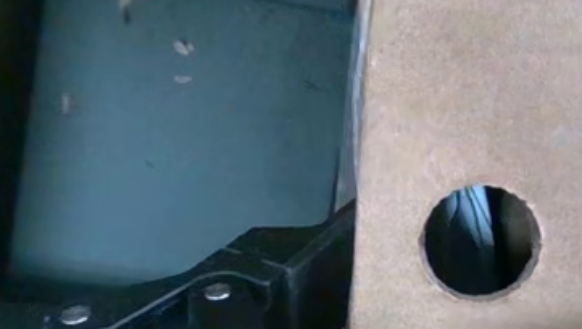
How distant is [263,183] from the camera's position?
399mm

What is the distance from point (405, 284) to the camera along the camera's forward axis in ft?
0.384

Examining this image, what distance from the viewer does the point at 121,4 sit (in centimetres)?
39.3

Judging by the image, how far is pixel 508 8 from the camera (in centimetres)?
11.3

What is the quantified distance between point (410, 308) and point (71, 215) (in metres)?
0.318

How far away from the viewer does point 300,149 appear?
15.60 inches

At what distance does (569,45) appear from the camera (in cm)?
11.1

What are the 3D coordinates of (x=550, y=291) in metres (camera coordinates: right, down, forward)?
(0.044, 0.021, 0.112)

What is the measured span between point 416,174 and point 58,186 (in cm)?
32.2

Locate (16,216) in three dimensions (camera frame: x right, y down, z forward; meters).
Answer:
(-0.144, 0.029, 0.408)

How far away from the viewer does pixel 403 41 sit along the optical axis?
0.381 ft

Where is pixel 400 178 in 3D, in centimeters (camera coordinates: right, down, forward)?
(1.9, 0.2, 11.7)

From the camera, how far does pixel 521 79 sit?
112 mm

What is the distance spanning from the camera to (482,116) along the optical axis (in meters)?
0.114
